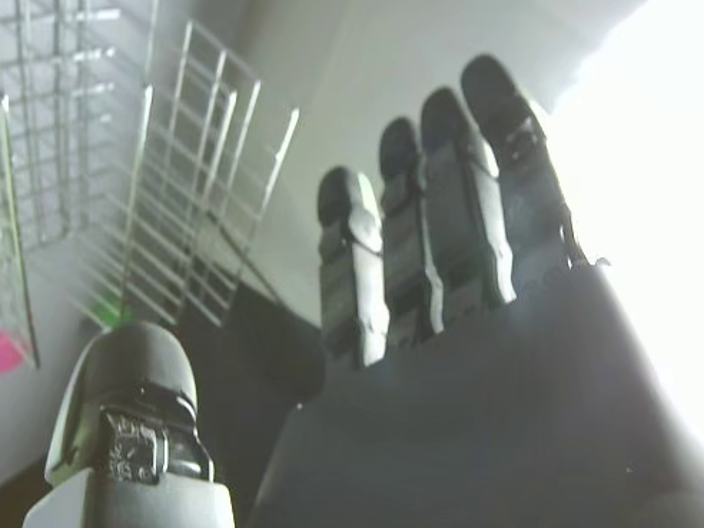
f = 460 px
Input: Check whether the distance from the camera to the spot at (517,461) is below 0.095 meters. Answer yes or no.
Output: Yes
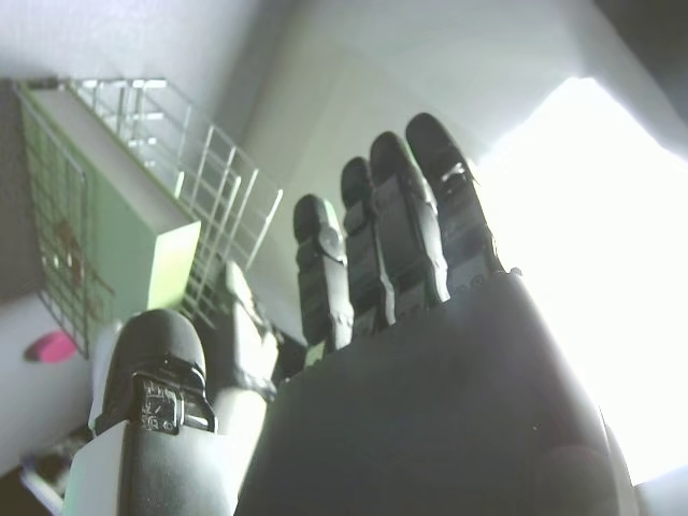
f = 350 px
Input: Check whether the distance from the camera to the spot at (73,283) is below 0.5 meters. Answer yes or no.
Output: Yes
